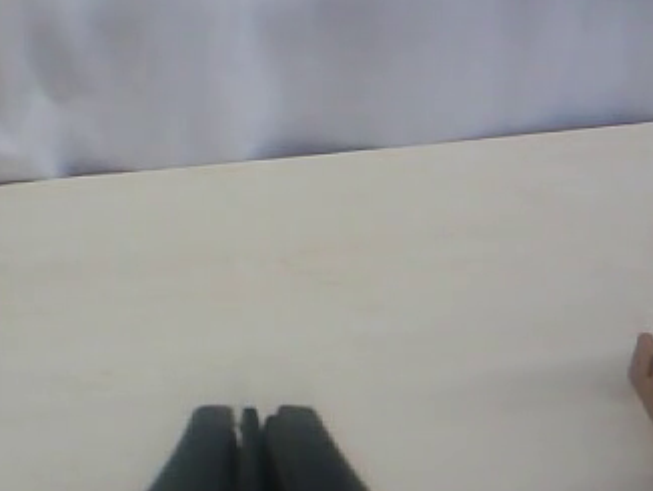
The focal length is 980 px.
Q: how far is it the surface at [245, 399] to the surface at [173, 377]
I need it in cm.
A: 4.1cm
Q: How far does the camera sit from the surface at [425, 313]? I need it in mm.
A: 526mm
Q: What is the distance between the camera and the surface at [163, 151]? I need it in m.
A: 0.692m
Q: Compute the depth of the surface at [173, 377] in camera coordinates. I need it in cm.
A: 47.7cm
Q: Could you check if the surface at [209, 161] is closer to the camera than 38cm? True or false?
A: false
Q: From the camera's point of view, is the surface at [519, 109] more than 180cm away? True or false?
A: false
